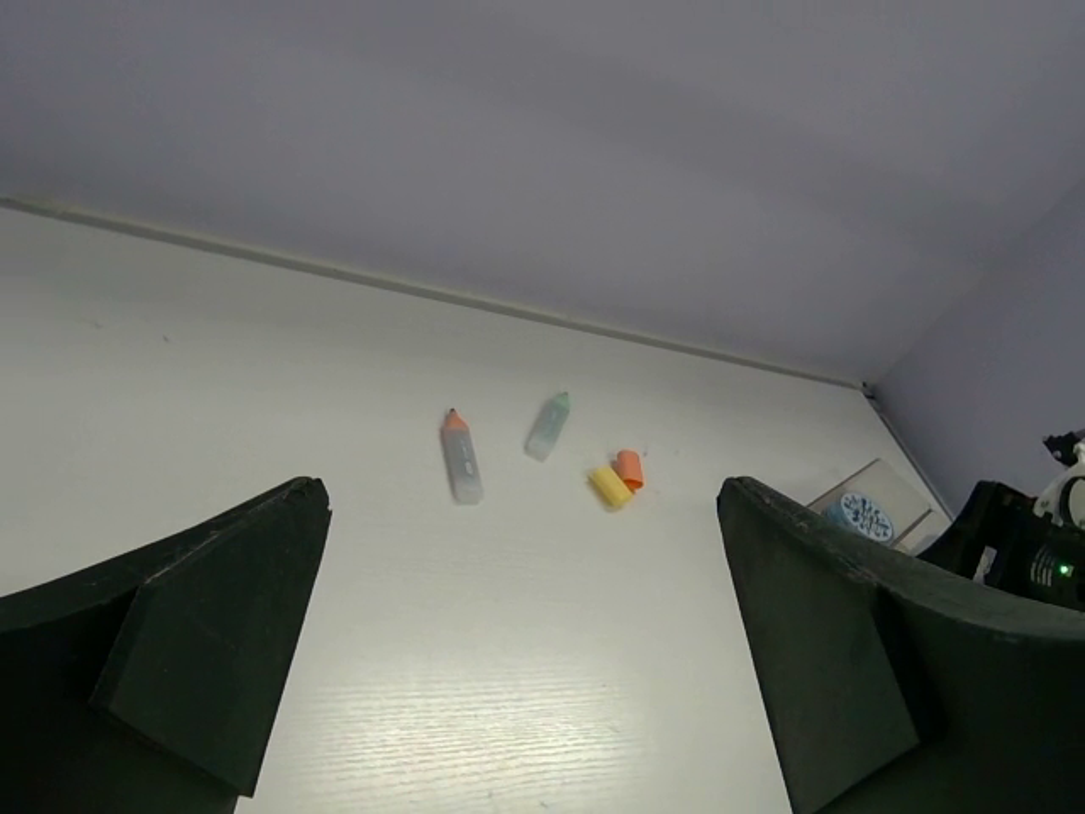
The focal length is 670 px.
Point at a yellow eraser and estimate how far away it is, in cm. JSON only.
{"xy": [604, 479], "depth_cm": 63.1}
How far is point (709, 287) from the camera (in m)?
0.860
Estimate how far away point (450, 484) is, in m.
0.571
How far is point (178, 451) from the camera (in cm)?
49.1
